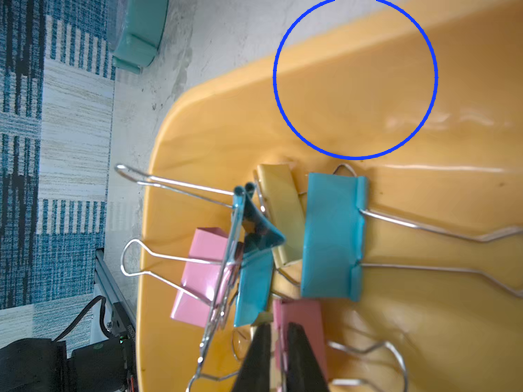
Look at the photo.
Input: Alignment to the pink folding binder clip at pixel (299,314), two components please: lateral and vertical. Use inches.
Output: Shift it 0.4 in right and 0.1 in up.
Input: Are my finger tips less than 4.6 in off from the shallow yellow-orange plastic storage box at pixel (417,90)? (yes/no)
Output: yes
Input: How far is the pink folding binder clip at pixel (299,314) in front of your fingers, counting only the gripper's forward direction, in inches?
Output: Roughly 0.4 in.
